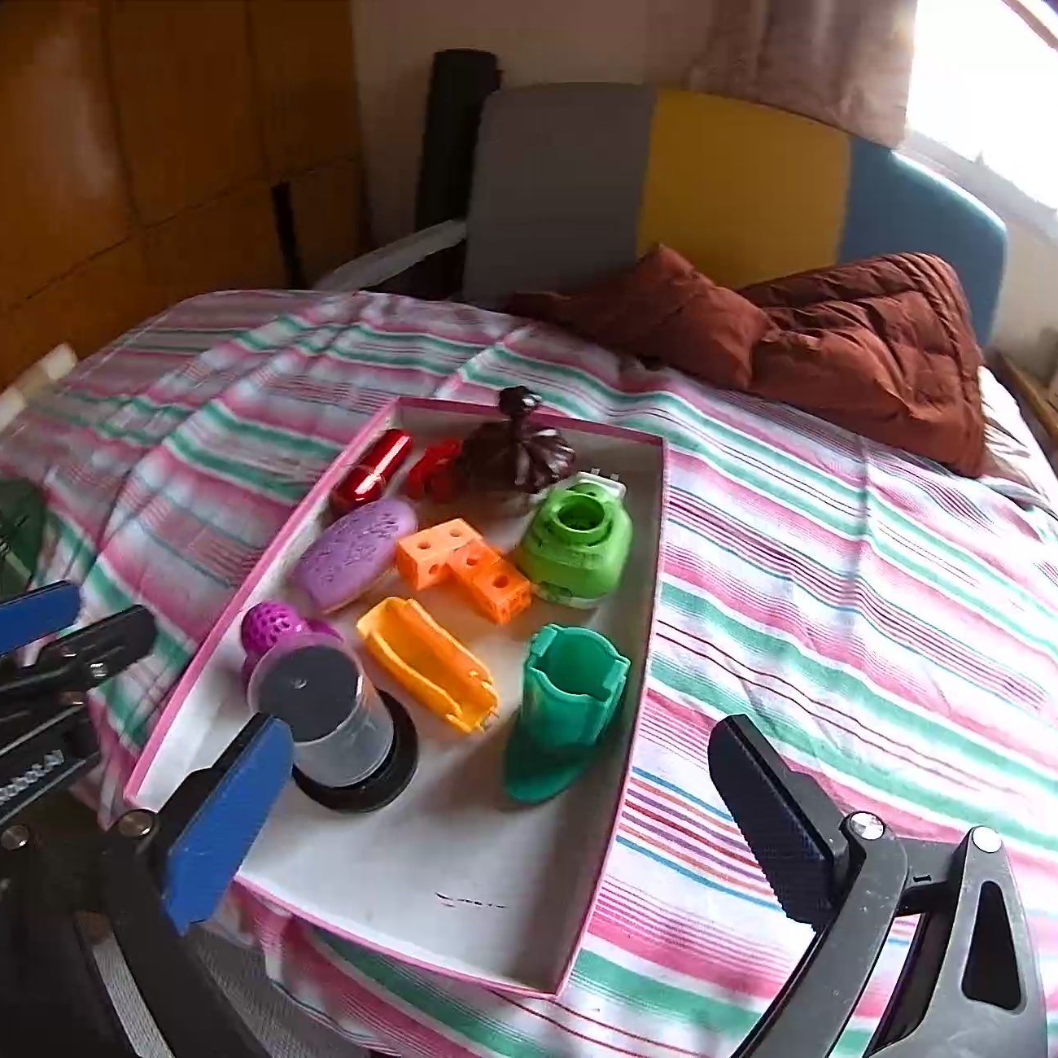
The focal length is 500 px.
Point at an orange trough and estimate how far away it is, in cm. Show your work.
Pixel: (429, 659)
Endpoints: (405, 691), (454, 637)
Apparent size = √((454 - 405)² + (691 - 637)²) = 73 px
True size ≈ 3.2 cm
Distance from the camera = focal length × true size / apparent size = 500 × 3.2 / 73 = 21.9 cm
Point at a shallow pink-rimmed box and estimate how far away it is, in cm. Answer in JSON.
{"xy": [437, 862], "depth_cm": 16.9}
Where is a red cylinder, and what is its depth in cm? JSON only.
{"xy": [373, 475], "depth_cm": 28.3}
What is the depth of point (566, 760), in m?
0.188
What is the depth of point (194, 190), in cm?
68.7
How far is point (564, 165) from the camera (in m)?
0.735
